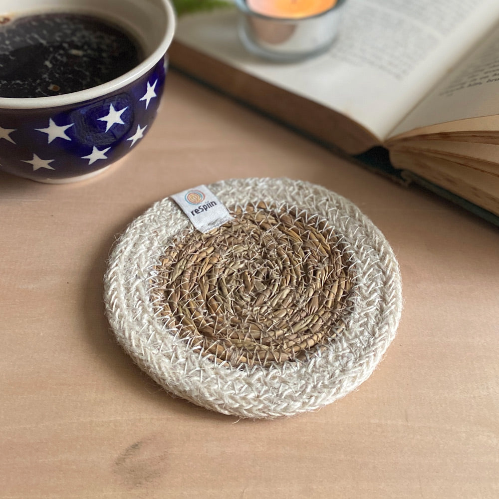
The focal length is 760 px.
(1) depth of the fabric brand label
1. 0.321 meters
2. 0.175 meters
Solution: 1
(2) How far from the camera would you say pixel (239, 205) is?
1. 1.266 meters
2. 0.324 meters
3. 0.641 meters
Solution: 2
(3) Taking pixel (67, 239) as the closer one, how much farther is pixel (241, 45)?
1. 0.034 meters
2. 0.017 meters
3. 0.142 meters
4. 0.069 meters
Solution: 4
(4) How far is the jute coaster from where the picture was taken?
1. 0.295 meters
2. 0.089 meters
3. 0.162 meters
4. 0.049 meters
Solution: 1
